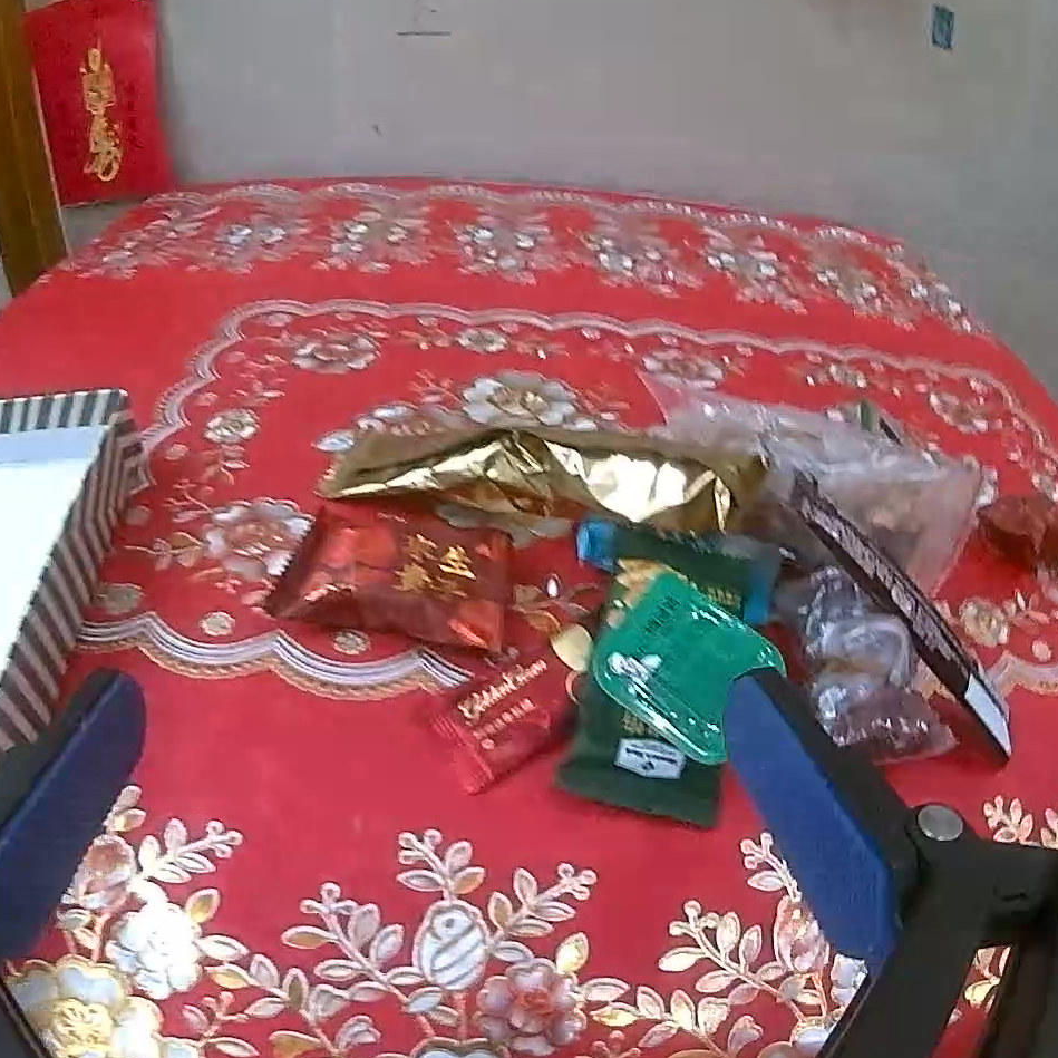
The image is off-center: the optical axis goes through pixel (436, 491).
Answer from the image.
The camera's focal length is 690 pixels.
Output the position of the red foil packet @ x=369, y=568 relative to the camera: x, y, z in cm, axes x right, y down, z forward. (-2.1, 2.9, 23.2)
